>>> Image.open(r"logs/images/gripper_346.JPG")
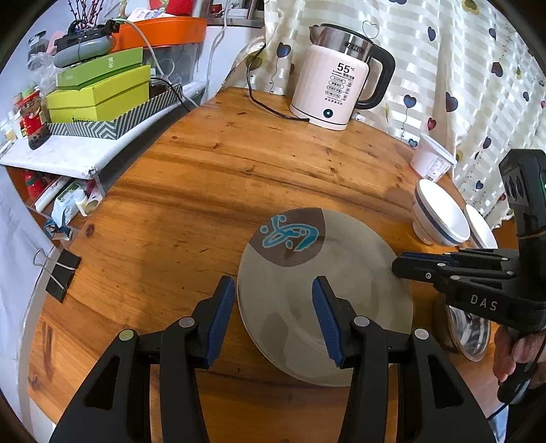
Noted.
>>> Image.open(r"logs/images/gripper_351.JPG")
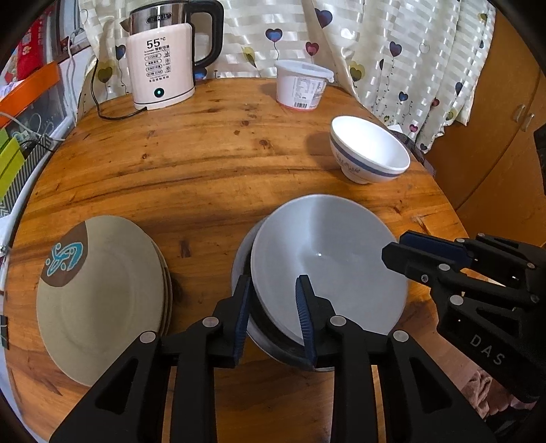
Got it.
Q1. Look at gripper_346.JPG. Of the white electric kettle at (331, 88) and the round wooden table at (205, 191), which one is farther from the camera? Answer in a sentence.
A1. It would be the white electric kettle.

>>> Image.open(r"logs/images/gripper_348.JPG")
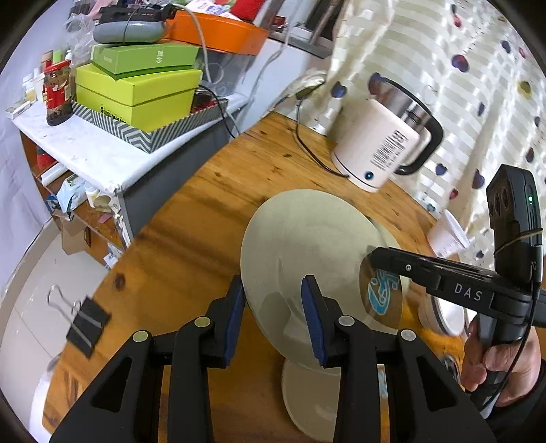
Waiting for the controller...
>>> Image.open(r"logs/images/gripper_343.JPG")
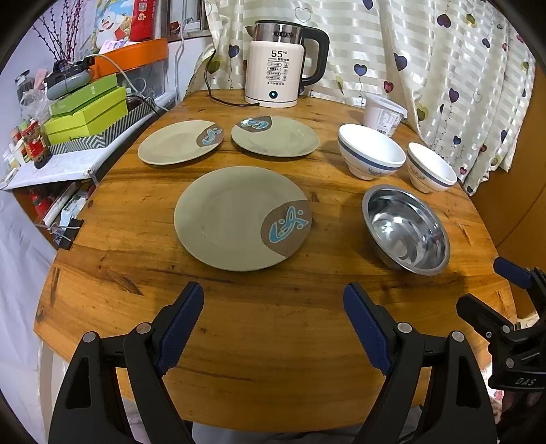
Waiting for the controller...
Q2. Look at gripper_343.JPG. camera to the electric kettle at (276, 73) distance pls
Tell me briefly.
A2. Somewhere near 39.6cm.

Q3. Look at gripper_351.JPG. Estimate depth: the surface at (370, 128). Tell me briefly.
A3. Close to 25.6cm.

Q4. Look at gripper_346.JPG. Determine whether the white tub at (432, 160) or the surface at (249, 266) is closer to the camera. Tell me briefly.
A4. Going with the surface at (249, 266).

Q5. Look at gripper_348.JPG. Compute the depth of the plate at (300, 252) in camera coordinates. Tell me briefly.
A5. Estimated at 15.3cm.

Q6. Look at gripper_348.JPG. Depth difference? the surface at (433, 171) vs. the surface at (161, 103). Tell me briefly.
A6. Something like 25.4cm.

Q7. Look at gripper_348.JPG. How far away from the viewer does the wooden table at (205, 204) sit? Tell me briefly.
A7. About 24.1cm from the camera.

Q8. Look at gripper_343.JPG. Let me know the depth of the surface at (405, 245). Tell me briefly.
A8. Estimated at 22.9cm.

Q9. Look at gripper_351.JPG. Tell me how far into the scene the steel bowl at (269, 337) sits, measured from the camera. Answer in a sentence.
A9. It's about 11.5cm away.

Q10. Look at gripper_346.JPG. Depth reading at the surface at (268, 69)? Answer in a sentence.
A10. It's roughly 46.9cm from the lens.

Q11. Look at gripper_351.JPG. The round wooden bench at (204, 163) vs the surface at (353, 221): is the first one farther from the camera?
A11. yes

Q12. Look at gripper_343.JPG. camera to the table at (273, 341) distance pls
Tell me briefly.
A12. Roughly 15.6cm from the viewpoint.

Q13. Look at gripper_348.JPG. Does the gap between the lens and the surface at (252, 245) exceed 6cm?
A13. yes

